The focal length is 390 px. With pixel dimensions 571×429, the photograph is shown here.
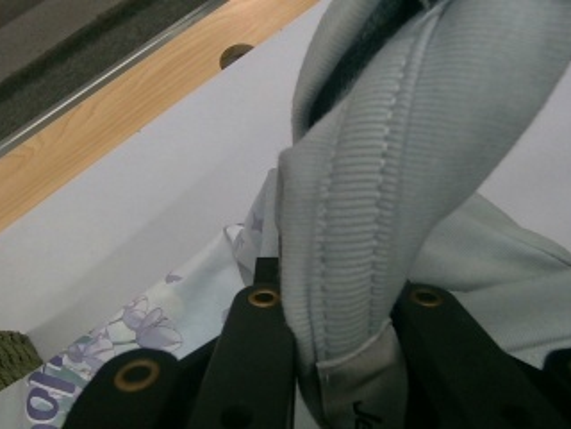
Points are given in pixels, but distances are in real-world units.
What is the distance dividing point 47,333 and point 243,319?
0.353 metres

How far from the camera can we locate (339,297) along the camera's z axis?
7.0cm

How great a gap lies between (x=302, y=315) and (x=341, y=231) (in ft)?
0.060

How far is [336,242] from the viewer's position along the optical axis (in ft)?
0.224

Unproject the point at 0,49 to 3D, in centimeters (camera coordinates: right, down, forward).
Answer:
(-93.7, -54.3, 125.2)

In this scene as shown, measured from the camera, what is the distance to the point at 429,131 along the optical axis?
0.204ft

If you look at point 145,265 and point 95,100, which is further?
point 95,100

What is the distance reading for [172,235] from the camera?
0.369m

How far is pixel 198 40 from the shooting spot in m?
0.474

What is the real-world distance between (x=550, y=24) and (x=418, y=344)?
2.13 inches

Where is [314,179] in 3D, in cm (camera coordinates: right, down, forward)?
(0.5, -0.6, 7.0)

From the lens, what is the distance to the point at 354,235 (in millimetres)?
67

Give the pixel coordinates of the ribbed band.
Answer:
(357, 224)

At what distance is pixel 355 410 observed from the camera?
2.97 inches

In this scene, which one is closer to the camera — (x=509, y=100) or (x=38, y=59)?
(x=509, y=100)

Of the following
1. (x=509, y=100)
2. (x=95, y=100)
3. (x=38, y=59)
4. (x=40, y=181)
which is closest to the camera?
(x=509, y=100)

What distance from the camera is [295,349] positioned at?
0.068m

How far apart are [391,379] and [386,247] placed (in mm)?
27
